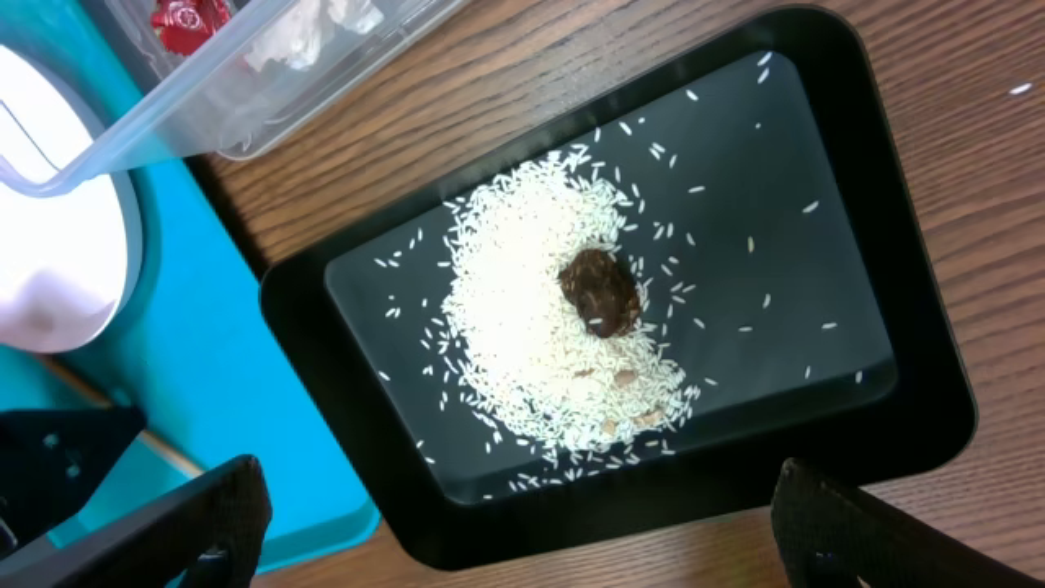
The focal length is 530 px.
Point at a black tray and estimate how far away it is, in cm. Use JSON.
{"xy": [879, 427], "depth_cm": 23.7}
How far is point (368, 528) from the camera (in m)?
0.325
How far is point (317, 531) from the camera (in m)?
0.347
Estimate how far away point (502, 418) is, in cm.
28.9
